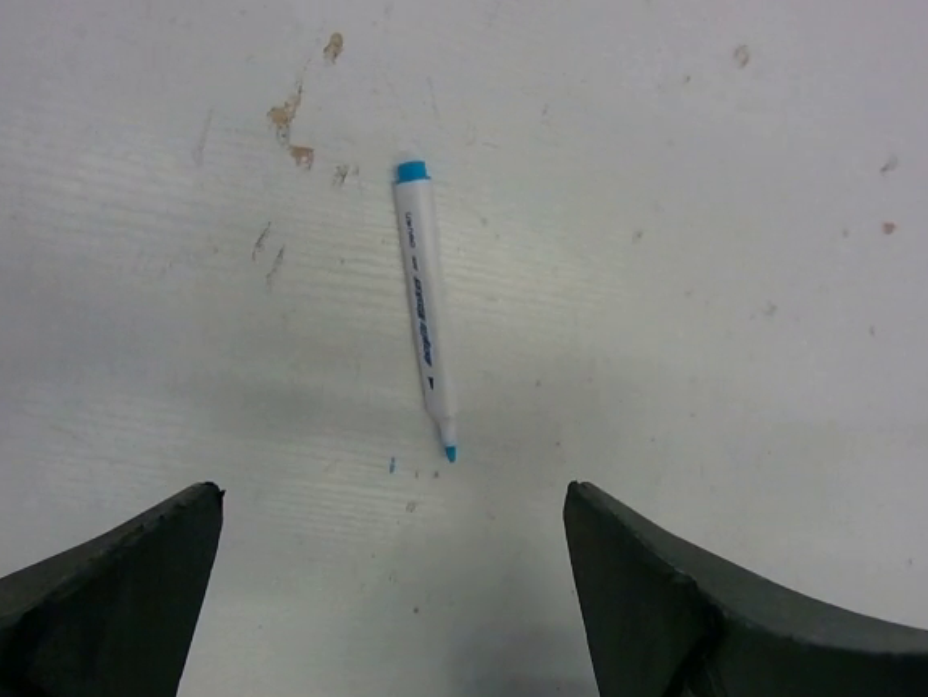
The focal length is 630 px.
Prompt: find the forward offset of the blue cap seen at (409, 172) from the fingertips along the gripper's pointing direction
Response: Around 12.6 cm.

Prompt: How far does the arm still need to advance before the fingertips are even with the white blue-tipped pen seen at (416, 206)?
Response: Around 12.0 cm.

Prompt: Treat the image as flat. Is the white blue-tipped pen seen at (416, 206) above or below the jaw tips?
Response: Above.

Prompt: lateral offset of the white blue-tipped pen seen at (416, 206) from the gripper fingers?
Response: Right by 0.2 cm.

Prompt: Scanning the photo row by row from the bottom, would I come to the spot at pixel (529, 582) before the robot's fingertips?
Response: Yes.

